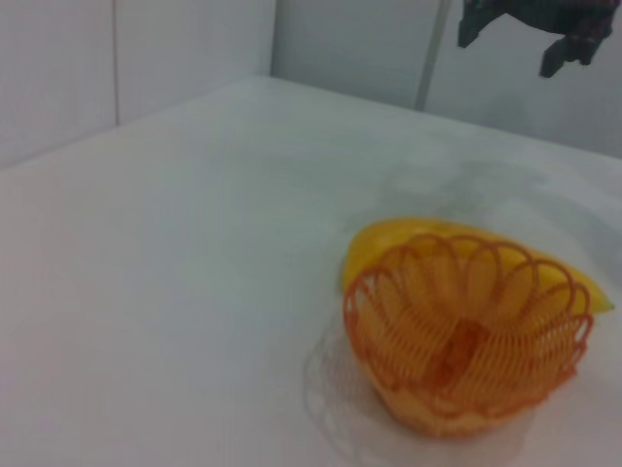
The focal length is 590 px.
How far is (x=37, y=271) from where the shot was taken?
43.3cm

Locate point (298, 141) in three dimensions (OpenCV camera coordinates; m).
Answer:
(-0.007, -0.119, 0.744)

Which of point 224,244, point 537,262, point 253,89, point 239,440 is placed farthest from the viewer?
point 253,89

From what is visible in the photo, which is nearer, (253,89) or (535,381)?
(535,381)

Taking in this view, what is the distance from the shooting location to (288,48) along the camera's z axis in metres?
1.031

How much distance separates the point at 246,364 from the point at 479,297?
164mm

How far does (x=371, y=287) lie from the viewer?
380mm

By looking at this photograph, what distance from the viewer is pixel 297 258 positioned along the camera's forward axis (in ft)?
1.622

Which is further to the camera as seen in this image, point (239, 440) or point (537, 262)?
point (537, 262)

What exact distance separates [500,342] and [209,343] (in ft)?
0.607

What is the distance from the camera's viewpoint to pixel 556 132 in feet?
2.963

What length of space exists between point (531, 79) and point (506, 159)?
0.597 ft

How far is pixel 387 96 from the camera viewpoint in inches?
38.77

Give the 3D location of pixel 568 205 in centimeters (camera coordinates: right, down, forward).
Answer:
(29.3, -3.4, 66.3)

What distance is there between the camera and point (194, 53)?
0.821 m

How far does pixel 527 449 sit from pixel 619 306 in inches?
8.23

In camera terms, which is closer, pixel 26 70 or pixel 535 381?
pixel 535 381

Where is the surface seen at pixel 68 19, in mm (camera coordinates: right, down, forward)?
(-236, -216, 597)

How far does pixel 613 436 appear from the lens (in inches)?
14.04

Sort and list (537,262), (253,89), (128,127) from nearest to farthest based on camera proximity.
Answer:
(537,262) → (128,127) → (253,89)

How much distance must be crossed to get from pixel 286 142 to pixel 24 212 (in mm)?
328

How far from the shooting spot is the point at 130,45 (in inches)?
27.34

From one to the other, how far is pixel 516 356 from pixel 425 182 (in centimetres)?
33.8
